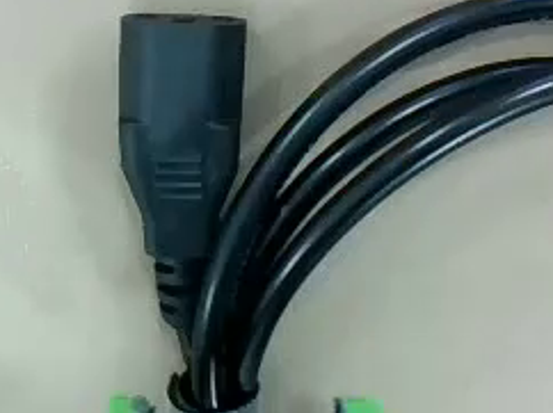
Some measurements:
[request] I need the width of the plug at x=181, y=60. I need it in centimeters.
[reply] 2.0
[request] What's the z-distance of the plug at x=181, y=60 from the camera (centimeters)?
[reply] 14.1
